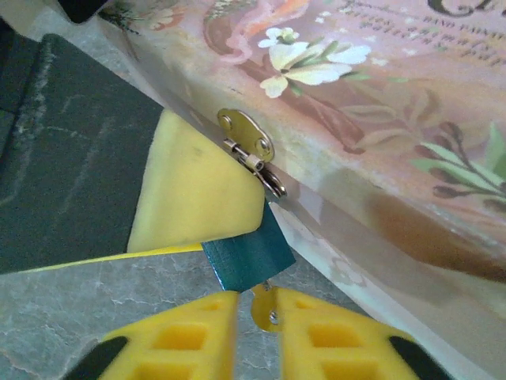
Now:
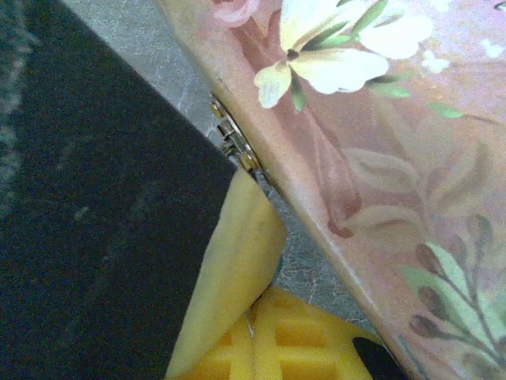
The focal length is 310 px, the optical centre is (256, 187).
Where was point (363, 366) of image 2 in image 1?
on the gripper
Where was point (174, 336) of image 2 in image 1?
on the gripper
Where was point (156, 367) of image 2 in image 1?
on the gripper
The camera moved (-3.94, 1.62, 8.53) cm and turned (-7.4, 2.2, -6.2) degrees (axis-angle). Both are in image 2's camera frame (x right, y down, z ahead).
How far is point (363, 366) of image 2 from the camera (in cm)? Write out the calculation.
In image 1: it moves with the camera, so can't triangulate
Depth by eye ≈ 5.5 cm
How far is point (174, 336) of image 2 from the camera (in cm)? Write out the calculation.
In image 1: it moves with the camera, so can't triangulate
Depth by eye ≈ 5.9 cm
